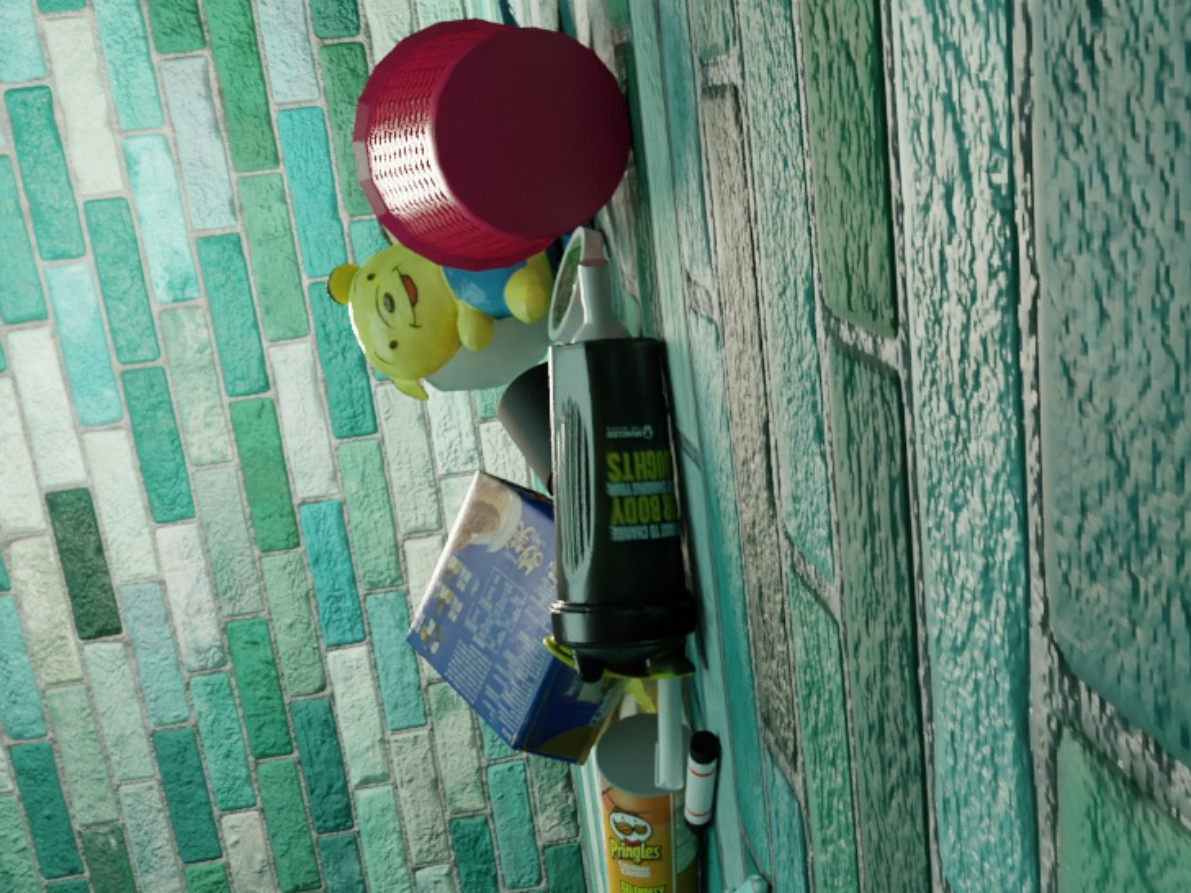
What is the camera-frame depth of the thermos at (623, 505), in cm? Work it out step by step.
Edge pixels: (623, 336), (627, 673)
Real size across the line of sight ≈ 22.0 cm
Apparent size = √((627 − 623)² + (673 − 336)²) = 337 px
Focal length ≈ 1500 px
Distance from the camera = focal length × real size / apparent size = 1500 × 22.0 / 337 = 97.9 cm
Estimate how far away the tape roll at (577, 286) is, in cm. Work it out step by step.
Edge pixels: (579, 227), (579, 340)
Real size across the line of sight ≈ 9.2 cm
Apparent size = 340 − 227 = 113 px
Distance from the camera = focal length × real size / apparent size = 1500 × 9.2 / 113 = 122.1 cm
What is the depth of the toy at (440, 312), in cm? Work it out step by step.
Edge pixels: (326, 287), (551, 287)
Real size across the line of sight ≈ 20.2 cm
Apparent size = 551 − 326 = 225 px
Distance from the camera = focal length × real size / apparent size = 1500 × 20.2 / 225 = 134.7 cm
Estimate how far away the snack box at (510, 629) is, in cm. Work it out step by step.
Edge pixels: (551, 500), (463, 700)
Real size across the line of sight ≈ 16.5 cm
Apparent size = √((551 − 463)² + (700 − 500)²) = 219 px
Distance from the camera = focal length × real size / apparent size = 1500 × 16.5 / 219 = 113.0 cm
